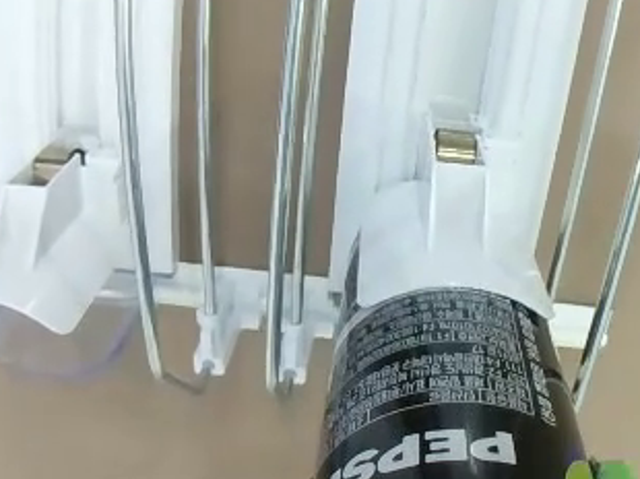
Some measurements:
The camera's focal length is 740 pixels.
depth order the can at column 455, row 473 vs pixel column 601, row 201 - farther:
pixel column 601, row 201
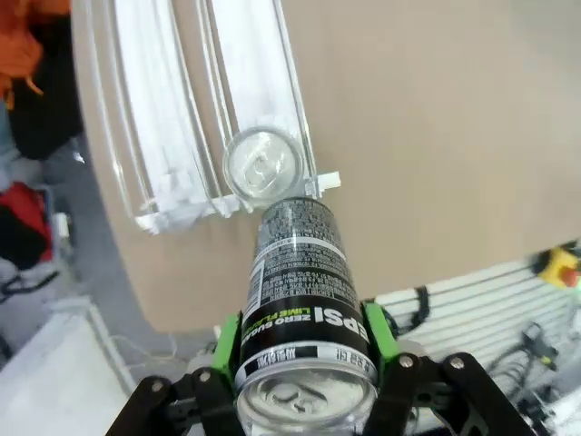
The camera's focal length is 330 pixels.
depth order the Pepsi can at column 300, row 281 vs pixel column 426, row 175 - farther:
pixel column 426, row 175
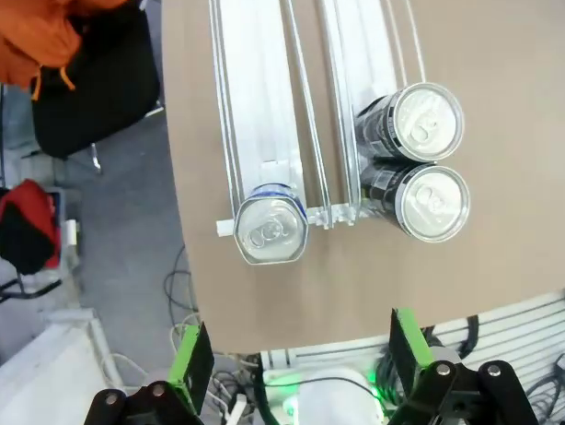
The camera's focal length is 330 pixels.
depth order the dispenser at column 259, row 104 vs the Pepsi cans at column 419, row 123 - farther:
dispenser
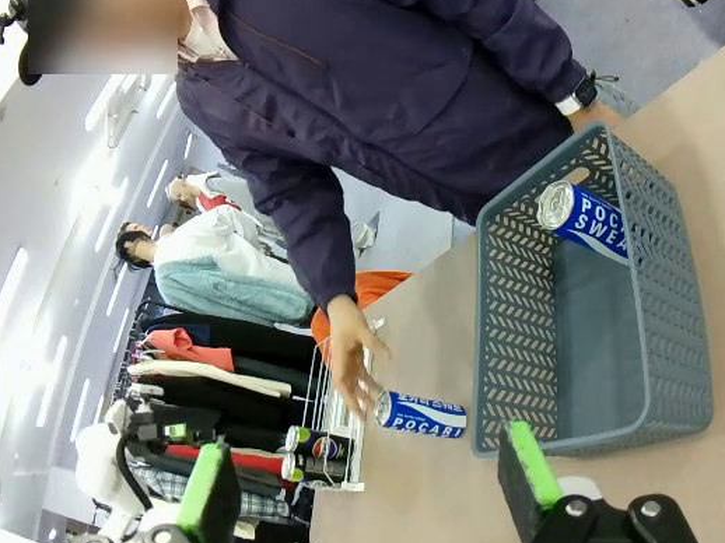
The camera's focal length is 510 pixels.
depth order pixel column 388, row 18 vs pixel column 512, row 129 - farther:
pixel column 512, row 129
